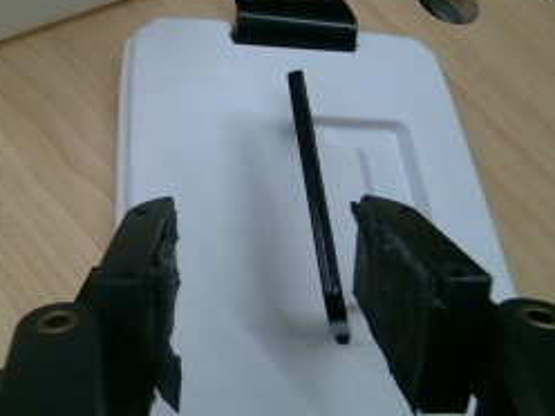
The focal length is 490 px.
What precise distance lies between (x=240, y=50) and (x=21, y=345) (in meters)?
0.217

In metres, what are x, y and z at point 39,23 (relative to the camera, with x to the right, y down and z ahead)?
(-0.129, -0.100, 0.249)

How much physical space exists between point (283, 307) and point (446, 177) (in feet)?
0.369

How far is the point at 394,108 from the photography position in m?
0.263

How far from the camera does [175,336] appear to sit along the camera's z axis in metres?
0.183

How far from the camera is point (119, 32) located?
270 millimetres

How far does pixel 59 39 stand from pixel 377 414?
0.798 ft

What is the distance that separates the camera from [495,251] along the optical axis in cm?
24.3

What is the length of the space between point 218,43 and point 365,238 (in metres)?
0.182

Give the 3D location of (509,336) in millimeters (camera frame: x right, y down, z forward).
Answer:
(30, 17, 68)

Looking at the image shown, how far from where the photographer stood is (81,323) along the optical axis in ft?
0.214

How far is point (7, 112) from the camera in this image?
22.9 centimetres

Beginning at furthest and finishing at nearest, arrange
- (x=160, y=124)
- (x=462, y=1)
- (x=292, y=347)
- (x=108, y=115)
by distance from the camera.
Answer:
(x=462, y=1)
(x=108, y=115)
(x=160, y=124)
(x=292, y=347)

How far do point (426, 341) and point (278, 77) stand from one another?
19.7 centimetres

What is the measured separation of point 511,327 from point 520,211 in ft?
0.810

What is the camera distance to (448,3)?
15.05 inches

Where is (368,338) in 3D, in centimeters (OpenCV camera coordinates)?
(3.6, 5.4, 20.5)

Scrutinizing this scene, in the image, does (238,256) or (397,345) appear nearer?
(397,345)

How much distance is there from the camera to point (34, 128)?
0.230 metres

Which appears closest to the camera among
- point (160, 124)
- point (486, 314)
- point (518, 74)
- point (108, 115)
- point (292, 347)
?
point (486, 314)

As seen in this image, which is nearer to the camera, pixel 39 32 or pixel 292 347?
pixel 292 347

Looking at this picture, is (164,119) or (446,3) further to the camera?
(446,3)

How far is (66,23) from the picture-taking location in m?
0.262
